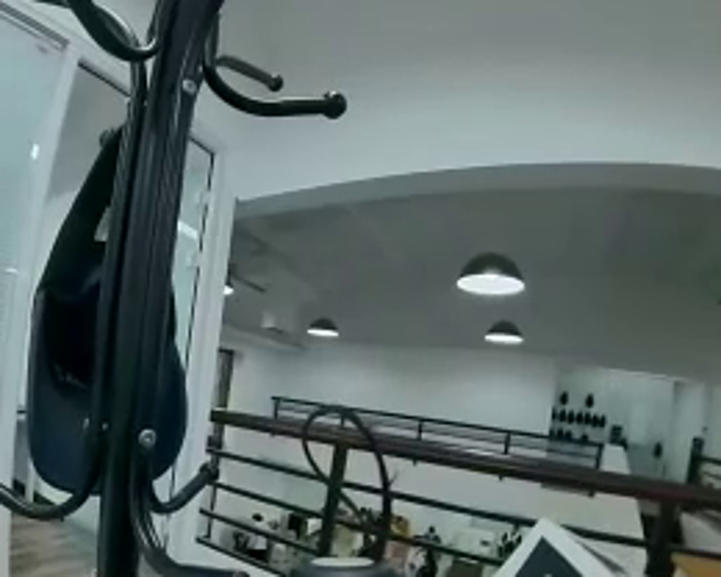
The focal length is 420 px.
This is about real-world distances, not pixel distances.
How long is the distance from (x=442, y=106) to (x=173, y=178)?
6.337ft

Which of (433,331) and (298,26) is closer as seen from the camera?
(298,26)

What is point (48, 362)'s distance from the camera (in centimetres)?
22.9

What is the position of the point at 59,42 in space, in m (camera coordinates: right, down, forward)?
(-1.027, -1.018, 1.268)

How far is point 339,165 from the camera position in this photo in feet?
6.795

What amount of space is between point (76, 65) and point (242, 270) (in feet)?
9.075

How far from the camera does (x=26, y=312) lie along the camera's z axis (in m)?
1.116

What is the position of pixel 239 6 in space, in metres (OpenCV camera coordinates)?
(-0.562, -1.641, 2.228)

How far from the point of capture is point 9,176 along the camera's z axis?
3.526 ft

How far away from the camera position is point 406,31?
2.124 meters

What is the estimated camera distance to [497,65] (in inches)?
76.41

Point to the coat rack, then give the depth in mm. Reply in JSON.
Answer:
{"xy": [153, 237], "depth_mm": 253}

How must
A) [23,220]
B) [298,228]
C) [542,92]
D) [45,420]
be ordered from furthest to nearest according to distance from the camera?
1. [298,228]
2. [542,92]
3. [23,220]
4. [45,420]

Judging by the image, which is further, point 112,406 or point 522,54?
point 522,54

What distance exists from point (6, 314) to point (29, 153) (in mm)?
580

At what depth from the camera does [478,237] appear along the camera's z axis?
10.646ft

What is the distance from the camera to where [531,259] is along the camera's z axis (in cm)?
332.3

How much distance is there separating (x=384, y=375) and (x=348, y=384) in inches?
14.49
